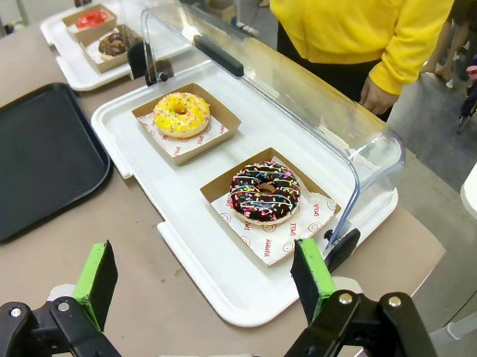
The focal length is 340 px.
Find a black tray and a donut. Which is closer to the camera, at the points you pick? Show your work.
Black tray: pixel (36, 158), depth ≈ 55.6 cm
Donut: pixel (264, 191), depth ≈ 44.9 cm
Comparison: 44.9 < 55.6
Closer to the camera: donut
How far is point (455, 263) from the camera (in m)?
1.09
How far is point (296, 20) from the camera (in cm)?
65.2
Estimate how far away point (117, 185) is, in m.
0.51
